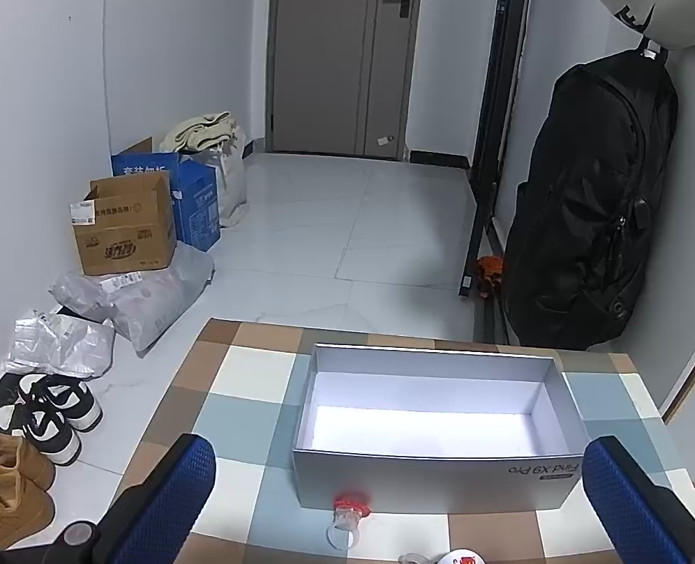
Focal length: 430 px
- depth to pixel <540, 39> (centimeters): 106.4
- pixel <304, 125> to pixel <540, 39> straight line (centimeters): 164.0
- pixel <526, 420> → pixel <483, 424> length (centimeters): 3.8
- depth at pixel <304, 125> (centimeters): 246.8
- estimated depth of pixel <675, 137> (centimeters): 42.6
